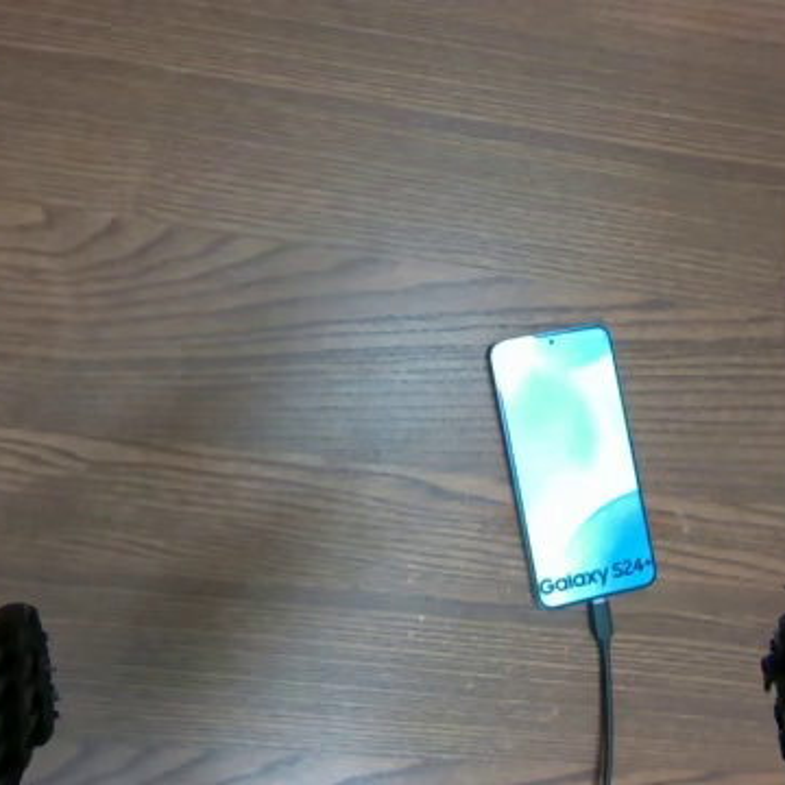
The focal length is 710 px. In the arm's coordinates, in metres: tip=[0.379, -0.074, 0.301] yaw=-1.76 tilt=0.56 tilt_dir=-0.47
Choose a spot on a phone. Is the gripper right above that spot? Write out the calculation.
Phone: pixel (581, 511)
Going straight down, the gripper lands at: (295, 494)
Offset right in the picture ≈ 0.165 m
Offset up in the picture ≈ -0.009 m
Picture right, in the arm's axes = (cos(yaw), sin(yaw)) = (cos(-1.76), sin(-1.76)) = (-0.188, -0.982)
Picture up, in the arm's axes = (-sin(yaw), cos(yaw)) = (0.982, -0.188)
Move = offset right · picture right + offset up · picture up = 0.165 · (-0.188, -0.982) + (-0.009) · (0.982, -0.188) = (-0.040, -0.160) m
Target = tip + move = (0.379, -0.074) + (-0.040, -0.160) = (0.339, -0.234) m
Distance to move = √((-0.040)² + (-0.160)²) = 0.165 m
Lined up (within 0.02 m)? 0.165 ≥ 0.02, so no
